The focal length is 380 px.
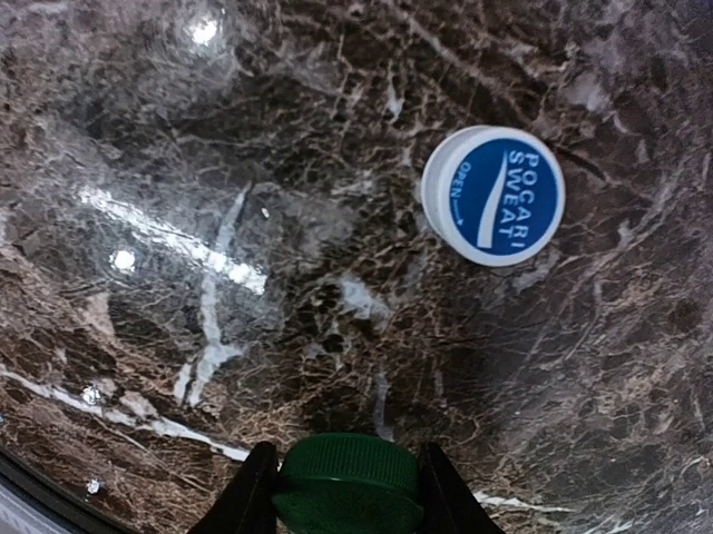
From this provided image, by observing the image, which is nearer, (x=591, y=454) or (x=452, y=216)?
(x=452, y=216)

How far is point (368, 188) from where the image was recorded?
0.286 feet

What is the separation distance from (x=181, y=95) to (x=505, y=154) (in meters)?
0.075

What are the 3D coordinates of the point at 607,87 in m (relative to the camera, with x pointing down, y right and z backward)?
(-0.047, 0.068, -0.076)

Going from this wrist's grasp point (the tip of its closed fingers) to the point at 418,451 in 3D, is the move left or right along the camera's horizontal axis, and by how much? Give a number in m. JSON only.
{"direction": "right", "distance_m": 0.023}

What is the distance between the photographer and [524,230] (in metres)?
0.074

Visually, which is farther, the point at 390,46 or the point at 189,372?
the point at 189,372

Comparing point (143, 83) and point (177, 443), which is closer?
point (143, 83)

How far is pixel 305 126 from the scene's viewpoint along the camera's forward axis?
8.3 centimetres

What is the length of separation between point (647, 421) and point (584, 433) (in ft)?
0.112

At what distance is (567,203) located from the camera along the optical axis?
0.087m

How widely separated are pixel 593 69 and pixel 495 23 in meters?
0.029

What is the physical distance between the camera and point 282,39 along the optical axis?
0.249 feet

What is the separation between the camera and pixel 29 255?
94mm

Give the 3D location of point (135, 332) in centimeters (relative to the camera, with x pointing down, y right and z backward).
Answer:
(1.9, -6.3, -10.1)

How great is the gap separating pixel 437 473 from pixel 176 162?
0.314 ft

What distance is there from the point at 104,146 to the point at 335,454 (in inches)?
3.83

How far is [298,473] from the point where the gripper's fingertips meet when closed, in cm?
2.0

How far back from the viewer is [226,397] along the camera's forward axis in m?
0.108

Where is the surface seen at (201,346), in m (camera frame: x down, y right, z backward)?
(0.022, -0.041, -0.102)

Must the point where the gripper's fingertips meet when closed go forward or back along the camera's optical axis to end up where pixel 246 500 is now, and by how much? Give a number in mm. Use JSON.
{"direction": "back", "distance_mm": 28}

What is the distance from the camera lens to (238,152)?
0.278 feet

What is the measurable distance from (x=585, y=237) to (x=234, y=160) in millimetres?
93

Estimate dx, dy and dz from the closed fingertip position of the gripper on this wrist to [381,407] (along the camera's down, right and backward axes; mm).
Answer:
(-11, 10, -14)

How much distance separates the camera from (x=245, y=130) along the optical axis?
8.3 cm
